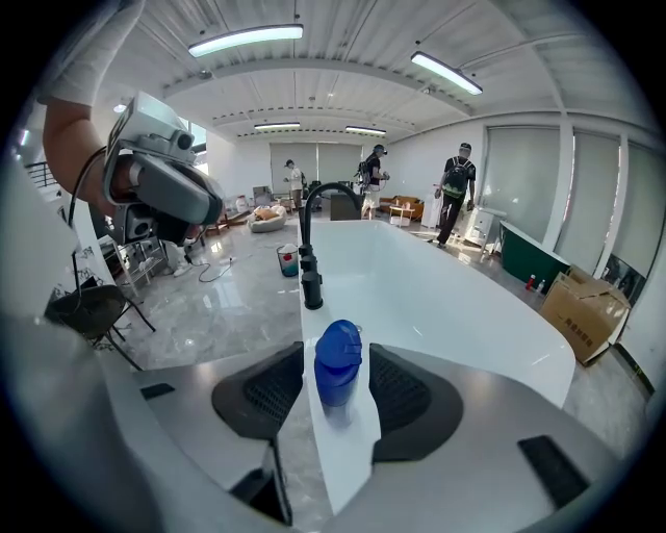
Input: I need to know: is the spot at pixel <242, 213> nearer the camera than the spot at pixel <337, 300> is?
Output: No.
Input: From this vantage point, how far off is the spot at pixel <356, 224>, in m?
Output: Around 1.31 metres.
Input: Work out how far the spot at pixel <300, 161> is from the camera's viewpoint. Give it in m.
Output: Around 4.91 metres.
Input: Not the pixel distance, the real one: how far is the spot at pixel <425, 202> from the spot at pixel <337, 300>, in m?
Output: Around 4.18 metres.
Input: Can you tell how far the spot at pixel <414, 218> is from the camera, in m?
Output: Around 4.38 metres.
